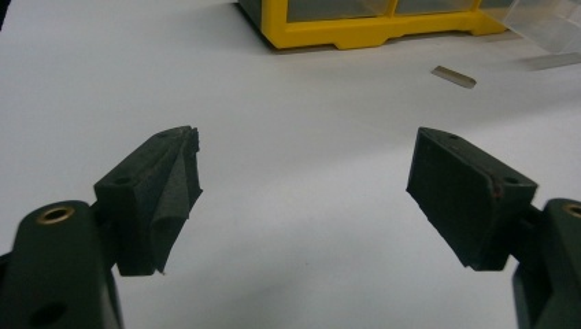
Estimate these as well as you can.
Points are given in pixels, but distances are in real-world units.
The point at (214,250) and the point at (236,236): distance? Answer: They're about 0.5 inches apart.
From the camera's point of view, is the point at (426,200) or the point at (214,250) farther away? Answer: That's the point at (214,250).
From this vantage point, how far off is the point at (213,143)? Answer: That's 7.4 inches.
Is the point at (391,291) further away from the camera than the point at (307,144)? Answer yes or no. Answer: no
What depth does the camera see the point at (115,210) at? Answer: 2.8 inches or so.
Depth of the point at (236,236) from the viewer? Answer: Depth: 5.7 inches.
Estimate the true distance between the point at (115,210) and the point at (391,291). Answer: 4.6 inches
